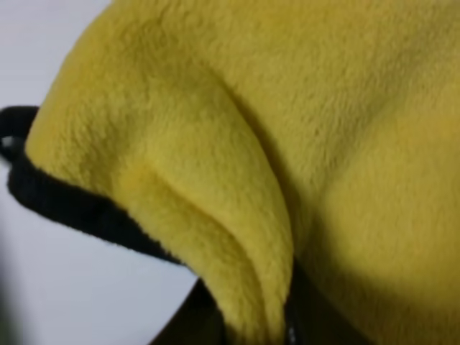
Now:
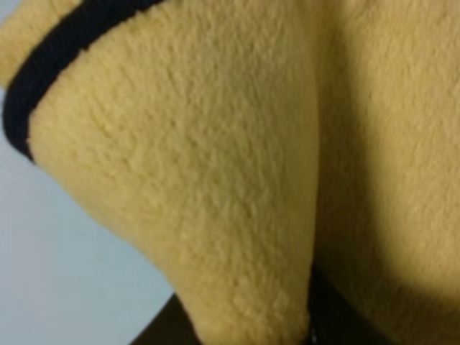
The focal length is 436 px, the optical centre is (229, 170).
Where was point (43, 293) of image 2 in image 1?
out of view
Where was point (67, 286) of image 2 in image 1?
out of view
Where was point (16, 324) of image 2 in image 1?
out of view
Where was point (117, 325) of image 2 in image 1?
out of view
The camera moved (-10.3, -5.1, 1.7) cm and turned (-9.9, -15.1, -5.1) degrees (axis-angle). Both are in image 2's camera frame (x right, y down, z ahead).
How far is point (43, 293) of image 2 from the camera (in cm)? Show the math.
Same point in image 1: out of view, so can't triangulate
Estimated depth ≈ 23.3 cm
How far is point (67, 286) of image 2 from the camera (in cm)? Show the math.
Same point in image 1: out of view, so can't triangulate
Estimated depth ≈ 22.8 cm
